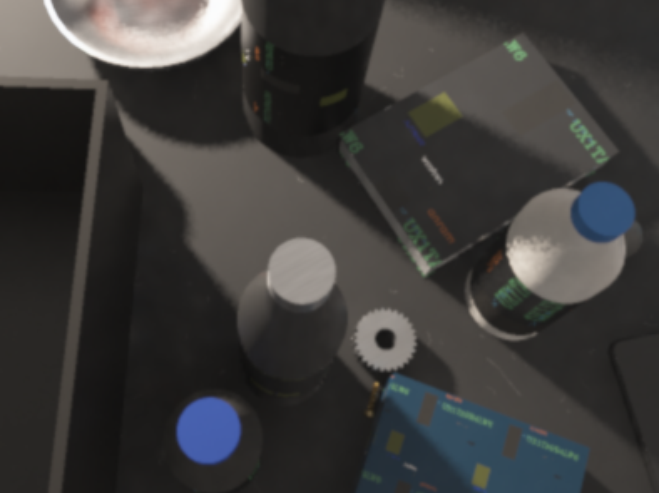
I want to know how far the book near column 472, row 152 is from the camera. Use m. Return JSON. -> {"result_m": 0.64}
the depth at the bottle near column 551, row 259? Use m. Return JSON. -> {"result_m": 0.49}
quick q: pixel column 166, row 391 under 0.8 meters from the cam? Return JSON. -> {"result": true}
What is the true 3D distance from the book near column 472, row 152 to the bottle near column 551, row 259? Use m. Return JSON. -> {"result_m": 0.16}
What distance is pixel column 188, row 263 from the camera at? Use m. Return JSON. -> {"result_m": 0.62}
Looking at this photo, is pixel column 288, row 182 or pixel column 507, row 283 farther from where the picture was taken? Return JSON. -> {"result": "pixel column 288, row 182"}
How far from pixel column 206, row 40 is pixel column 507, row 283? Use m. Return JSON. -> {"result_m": 0.30}
